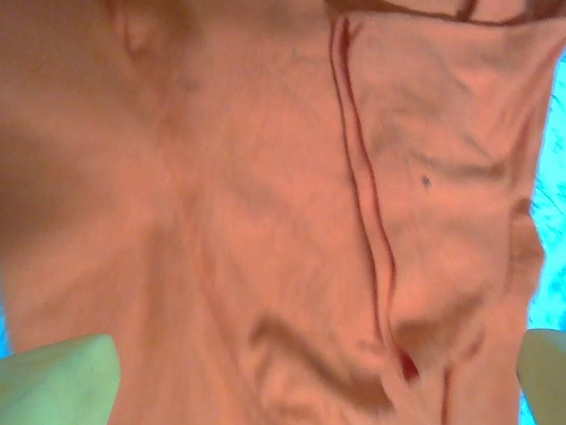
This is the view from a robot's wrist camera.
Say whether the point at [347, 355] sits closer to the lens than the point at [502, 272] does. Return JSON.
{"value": true}
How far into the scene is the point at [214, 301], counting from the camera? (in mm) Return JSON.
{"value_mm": 154}
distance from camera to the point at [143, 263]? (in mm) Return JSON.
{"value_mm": 139}
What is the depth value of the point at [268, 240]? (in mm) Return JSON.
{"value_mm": 162}
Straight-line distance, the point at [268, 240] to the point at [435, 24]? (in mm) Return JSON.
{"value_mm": 132}
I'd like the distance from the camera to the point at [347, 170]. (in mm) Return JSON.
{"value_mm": 178}
